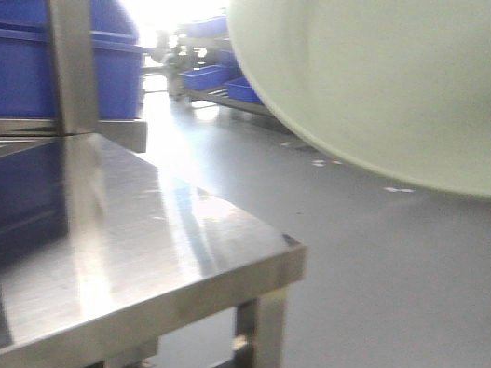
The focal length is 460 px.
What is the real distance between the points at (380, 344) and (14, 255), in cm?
131.2
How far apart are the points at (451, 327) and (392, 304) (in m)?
0.21
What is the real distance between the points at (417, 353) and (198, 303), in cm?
129.1
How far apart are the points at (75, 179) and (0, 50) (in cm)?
25.6
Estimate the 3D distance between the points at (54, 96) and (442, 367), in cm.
128.7
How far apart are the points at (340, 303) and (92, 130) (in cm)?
118.2
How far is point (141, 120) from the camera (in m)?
0.96
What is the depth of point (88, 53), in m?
0.80
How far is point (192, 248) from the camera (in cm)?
42.4
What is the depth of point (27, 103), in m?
0.85
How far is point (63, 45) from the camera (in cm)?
78.3
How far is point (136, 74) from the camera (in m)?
0.95
